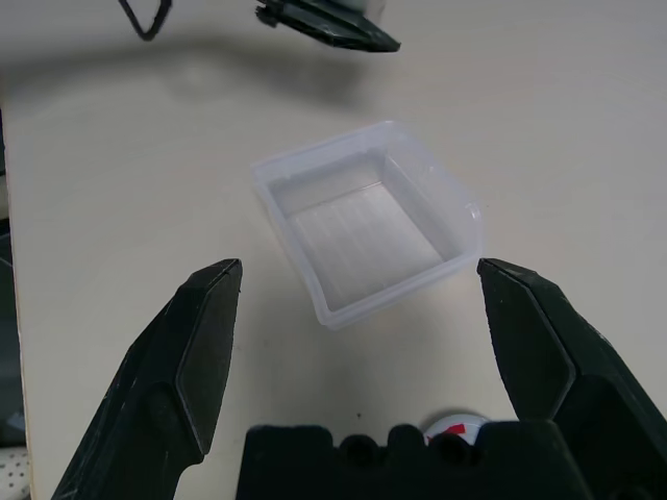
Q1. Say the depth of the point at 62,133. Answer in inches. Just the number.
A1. 13

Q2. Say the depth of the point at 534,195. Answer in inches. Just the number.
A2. 11

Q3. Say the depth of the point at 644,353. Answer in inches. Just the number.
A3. 8

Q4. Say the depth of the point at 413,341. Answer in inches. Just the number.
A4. 9

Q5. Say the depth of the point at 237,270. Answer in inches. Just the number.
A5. 5

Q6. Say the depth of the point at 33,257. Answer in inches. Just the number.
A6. 10

